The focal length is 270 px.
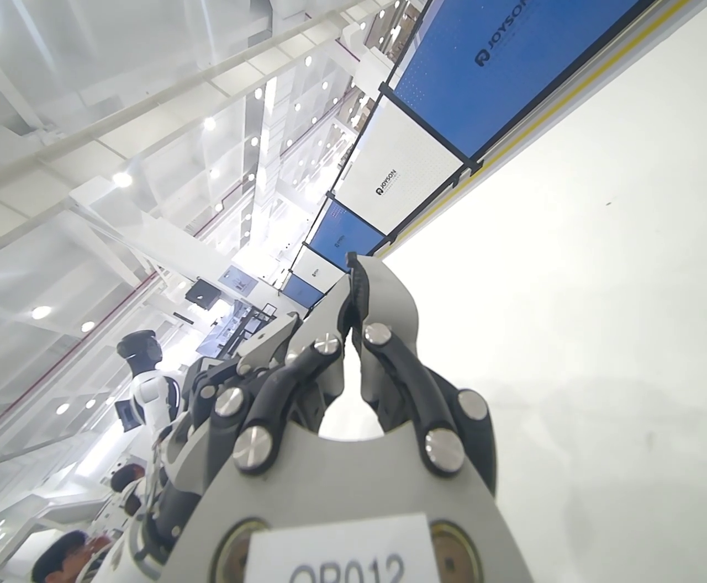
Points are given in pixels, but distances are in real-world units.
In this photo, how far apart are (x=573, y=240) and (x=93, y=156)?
729.2cm

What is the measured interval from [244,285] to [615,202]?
240.73 inches

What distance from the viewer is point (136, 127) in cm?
513.2

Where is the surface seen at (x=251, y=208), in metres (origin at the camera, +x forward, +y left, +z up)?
(8.395, 3.568, 2.408)

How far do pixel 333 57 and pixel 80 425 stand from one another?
43.800ft

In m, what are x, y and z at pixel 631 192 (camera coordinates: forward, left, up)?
(0.194, -0.214, 0.068)

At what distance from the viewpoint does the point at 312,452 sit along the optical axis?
2.68 inches

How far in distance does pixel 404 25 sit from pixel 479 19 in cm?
979.5

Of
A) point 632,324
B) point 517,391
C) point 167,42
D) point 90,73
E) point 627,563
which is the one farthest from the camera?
point 167,42

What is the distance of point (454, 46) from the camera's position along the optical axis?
1.748 metres

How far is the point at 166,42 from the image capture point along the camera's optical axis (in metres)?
5.337

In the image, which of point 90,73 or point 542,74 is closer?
point 542,74

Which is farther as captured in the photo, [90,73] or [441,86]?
[90,73]

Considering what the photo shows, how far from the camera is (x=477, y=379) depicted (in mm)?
216

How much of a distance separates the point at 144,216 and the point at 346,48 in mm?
8151

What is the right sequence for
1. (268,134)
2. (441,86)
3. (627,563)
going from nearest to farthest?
1. (627,563)
2. (441,86)
3. (268,134)

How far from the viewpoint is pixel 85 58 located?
4442 millimetres

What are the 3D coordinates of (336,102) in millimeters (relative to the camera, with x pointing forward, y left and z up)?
(8686, 716, 6208)

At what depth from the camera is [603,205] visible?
0.209m

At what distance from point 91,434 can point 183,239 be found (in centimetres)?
633.0

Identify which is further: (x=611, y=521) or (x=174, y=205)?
(x=174, y=205)

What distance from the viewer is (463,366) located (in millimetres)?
240

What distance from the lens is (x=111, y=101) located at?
5109mm
